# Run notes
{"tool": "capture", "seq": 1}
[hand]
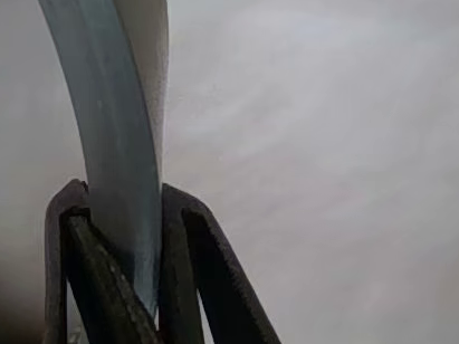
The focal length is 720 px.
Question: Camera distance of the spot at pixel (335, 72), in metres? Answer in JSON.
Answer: {"answer_m": 0.592}

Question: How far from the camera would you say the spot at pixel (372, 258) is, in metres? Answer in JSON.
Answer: {"answer_m": 0.688}

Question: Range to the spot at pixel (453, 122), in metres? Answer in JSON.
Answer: {"answer_m": 0.614}

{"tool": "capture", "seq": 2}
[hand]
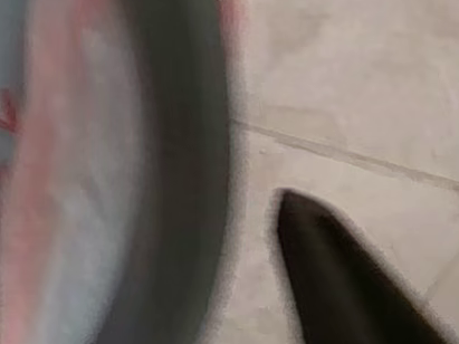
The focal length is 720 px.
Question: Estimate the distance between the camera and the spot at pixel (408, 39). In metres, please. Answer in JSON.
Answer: {"answer_m": 0.434}

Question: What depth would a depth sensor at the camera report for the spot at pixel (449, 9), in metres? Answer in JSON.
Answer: {"answer_m": 0.429}

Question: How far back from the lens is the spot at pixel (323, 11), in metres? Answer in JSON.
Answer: {"answer_m": 0.414}

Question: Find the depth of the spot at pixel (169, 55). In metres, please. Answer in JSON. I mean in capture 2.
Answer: {"answer_m": 0.111}

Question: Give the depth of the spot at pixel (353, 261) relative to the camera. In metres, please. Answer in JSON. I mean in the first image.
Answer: {"answer_m": 0.690}

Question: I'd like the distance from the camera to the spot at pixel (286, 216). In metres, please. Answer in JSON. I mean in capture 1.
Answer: {"answer_m": 0.665}

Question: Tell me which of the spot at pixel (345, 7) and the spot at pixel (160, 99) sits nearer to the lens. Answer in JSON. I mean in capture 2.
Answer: {"answer": "spot at pixel (160, 99)"}

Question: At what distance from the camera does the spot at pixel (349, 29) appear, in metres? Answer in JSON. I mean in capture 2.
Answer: {"answer_m": 0.423}

